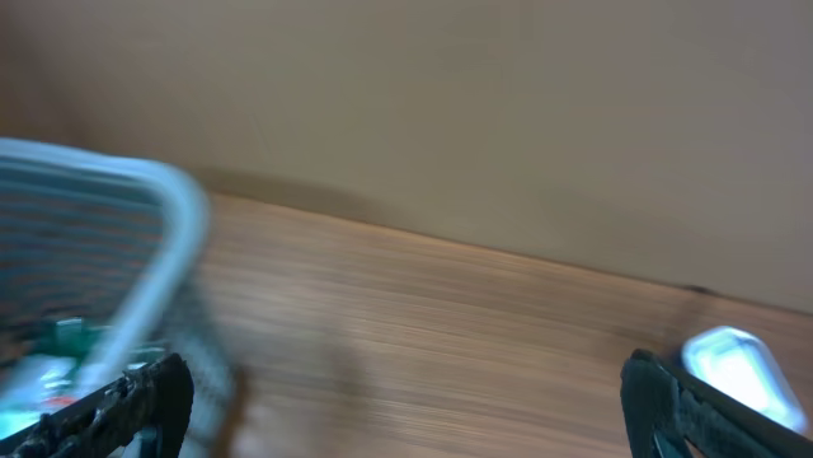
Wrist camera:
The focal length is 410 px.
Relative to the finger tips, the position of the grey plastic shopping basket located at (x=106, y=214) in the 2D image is higher.
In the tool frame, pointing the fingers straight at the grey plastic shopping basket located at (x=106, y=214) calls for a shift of 240 mm left and 60 mm down.
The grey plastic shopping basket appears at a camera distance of 326 mm.
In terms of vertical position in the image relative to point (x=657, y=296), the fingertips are further down.
